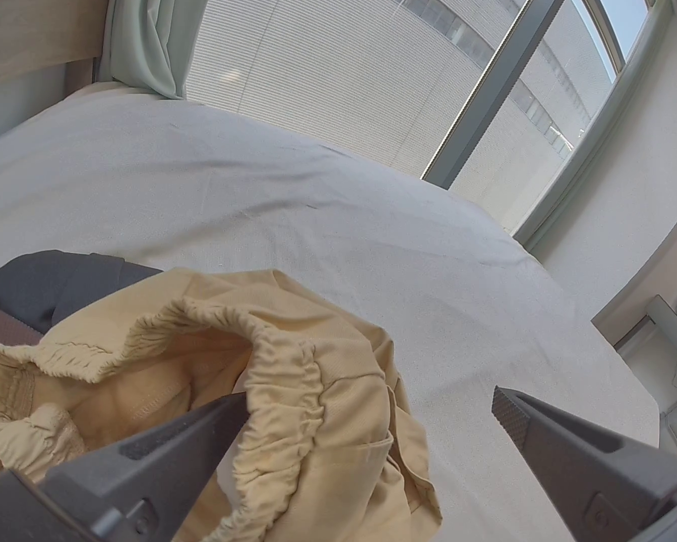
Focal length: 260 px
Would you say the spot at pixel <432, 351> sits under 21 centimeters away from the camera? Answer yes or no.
no
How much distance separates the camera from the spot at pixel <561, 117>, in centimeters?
120.3 centimeters
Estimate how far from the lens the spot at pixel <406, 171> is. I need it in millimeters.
1355 millimeters
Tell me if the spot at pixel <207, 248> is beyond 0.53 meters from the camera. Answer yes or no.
no
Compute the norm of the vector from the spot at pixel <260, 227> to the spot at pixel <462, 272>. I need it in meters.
0.439 meters
